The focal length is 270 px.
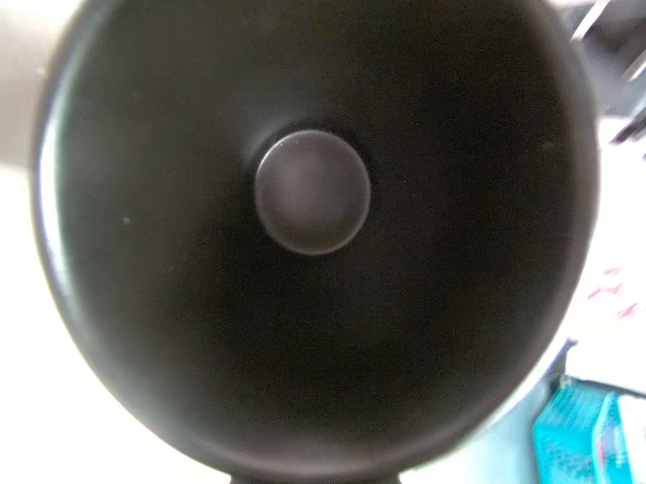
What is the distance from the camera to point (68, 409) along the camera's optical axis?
0.604 ft

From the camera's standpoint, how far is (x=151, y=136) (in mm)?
68

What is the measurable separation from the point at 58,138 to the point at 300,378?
0.262 ft

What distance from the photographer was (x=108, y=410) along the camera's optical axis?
19.7 centimetres

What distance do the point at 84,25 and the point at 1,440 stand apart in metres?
0.25

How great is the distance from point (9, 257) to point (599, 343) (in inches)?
22.87

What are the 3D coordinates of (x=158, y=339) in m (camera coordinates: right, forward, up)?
(-0.041, 0.067, -0.023)

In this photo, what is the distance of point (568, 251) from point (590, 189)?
13 millimetres

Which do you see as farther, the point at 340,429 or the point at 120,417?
the point at 120,417

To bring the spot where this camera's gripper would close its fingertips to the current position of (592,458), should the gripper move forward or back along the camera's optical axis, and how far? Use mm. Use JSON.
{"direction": "forward", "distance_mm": 496}

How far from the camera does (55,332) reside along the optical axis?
18.2 centimetres

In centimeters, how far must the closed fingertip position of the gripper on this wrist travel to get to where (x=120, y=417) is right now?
19.6

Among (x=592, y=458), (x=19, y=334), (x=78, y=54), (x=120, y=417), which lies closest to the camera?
(x=78, y=54)

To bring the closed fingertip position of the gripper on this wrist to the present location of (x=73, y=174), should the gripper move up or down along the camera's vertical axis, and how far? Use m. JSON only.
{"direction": "up", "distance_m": 0.061}

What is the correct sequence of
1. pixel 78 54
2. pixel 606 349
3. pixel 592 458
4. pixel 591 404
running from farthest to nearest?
pixel 591 404
pixel 592 458
pixel 606 349
pixel 78 54

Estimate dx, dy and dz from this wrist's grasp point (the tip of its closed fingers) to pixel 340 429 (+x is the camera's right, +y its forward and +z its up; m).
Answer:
(0.009, -0.031, 0.006)

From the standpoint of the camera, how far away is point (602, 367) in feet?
1.14

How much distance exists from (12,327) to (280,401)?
8.58 inches

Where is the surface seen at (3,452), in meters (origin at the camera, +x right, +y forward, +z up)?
(-0.201, 0.165, -0.123)

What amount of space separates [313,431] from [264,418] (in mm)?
12

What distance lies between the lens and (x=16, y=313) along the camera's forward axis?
0.17 meters

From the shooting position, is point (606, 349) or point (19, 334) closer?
point (19, 334)

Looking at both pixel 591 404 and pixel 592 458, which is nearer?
pixel 592 458

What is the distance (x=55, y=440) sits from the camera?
17.9 centimetres

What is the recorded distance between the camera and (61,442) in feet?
0.59

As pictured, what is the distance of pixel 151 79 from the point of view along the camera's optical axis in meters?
0.06

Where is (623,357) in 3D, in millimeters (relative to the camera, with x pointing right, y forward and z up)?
(350, 338, -126)
